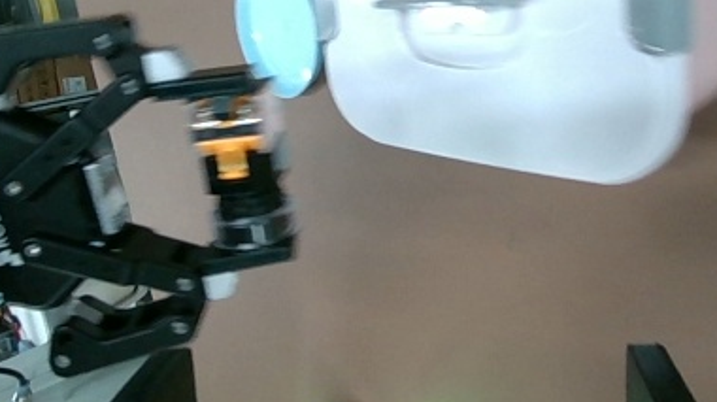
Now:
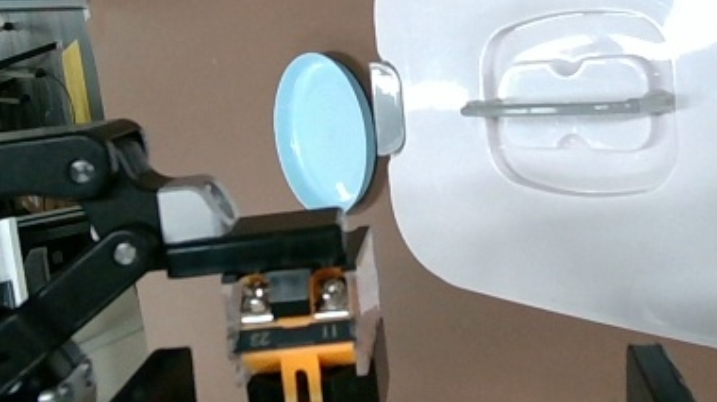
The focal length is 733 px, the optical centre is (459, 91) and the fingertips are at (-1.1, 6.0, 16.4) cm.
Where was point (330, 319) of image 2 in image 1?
[244, 124]
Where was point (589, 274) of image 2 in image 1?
[469, 127]
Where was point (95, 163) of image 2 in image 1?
[109, 38]
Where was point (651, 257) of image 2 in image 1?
[510, 112]
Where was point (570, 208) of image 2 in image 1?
[457, 78]
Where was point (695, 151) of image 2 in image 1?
[538, 35]
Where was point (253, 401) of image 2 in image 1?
[209, 169]
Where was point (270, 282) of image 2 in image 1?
[210, 103]
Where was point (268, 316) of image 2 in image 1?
[212, 122]
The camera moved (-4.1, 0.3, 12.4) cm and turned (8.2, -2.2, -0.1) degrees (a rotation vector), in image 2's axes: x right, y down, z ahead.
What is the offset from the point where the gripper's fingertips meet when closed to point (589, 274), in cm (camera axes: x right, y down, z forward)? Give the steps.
In image 1: (469, 127)
Lens distortion: small
With the camera's turn undone = (469, 127) rotated by (-8.2, 2.2, 0.1) degrees = (497, 234)
Parallax in x = 497 - 589 = -92 px
Pixels from centre = 497 - 459 = 38 px
Depth = (focal length * move right - pixels from centre * move ahead) / parallax = (733 * (-4.1) - 38 * 12.4) / (-92) = (-3005.3 - 471.2) / (-92) = -3476.5 / (-92) = 37.8 cm
Right of the camera = (x - centre x) * depth / focal length = (589 - 459) * 37.8 / 733 = 6.7 cm
Down from the camera = (y - centre y) * depth / focal length = (274 - 91) * 37.8 / 733 = 9.4 cm
Offset = (right, down, depth) - fingertips = (6.7, 9.4, 37.8) - (-1.1, 6.0, 16.4) = (7.8, 3.4, 21.4) cm
Between the fingers? no
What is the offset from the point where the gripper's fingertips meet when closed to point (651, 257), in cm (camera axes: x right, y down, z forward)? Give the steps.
In image 1: (510, 112)
Lens distortion: small
With the camera's turn undone = (510, 112) rotated by (-8.2, 2.2, 0.1) degrees = (539, 219)
Parallax in x = 539 - 651 = -112 px
Pixels from centre = 539 - 459 = 80 px
Depth = (focal length * move right - pixels from centre * move ahead) / parallax = (733 * (-4.1) - 80 * 12.4) / (-112) = (-3005.3 - 992) / (-112) = -3997.3 / (-112) = 35.7 cm
Right of the camera = (x - centre x) * depth / focal length = (651 - 459) * 35.7 / 733 = 9.4 cm
Down from the camera = (y - centre y) * depth / focal length = (257 - 91) * 35.7 / 733 = 8.1 cm
Offset = (right, down, depth) - fingertips = (9.4, 8.1, 35.7) - (-1.1, 6.0, 16.4) = (10.5, 2.1, 19.3) cm
Between the fingers? no
